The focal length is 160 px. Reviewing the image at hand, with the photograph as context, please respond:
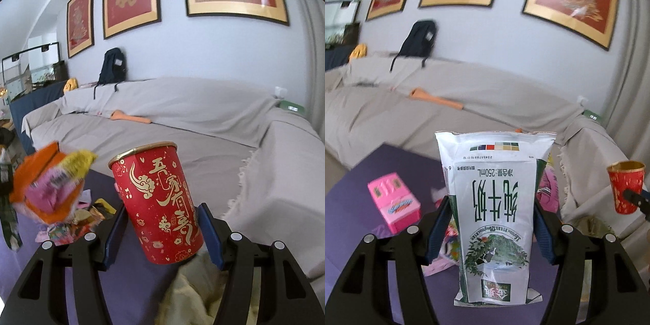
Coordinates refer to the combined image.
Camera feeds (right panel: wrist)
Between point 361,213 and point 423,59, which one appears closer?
point 361,213

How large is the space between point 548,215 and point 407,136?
61.0 cm

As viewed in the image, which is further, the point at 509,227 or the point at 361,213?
the point at 361,213

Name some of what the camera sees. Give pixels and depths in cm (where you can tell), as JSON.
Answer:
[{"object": "purple table", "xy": [344, 210]}, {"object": "orange-handled stick", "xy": [436, 99], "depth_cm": 93.1}, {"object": "dark backpack", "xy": [418, 40], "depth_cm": 86.1}, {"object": "pink box", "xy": [394, 202], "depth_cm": 24.4}, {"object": "grey-covered sofa", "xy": [400, 118], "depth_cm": 67.9}]

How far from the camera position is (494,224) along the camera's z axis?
9.2 centimetres

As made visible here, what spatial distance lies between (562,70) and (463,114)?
79.0 cm

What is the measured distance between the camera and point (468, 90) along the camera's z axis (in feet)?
3.009

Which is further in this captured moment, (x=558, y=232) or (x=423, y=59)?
(x=423, y=59)

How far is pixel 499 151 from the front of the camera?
96mm

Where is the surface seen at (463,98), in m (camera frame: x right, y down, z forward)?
(-0.151, -0.409, 0.935)

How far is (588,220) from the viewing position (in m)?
0.393

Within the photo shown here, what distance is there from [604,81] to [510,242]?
1338mm

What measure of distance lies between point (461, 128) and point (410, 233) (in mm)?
676

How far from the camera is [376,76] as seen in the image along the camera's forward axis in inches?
38.92

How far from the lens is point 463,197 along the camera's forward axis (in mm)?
95

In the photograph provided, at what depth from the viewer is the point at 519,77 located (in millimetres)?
945

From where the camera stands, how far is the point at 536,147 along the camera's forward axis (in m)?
0.096

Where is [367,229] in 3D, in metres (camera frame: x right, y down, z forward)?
(-0.231, 0.130, 0.217)
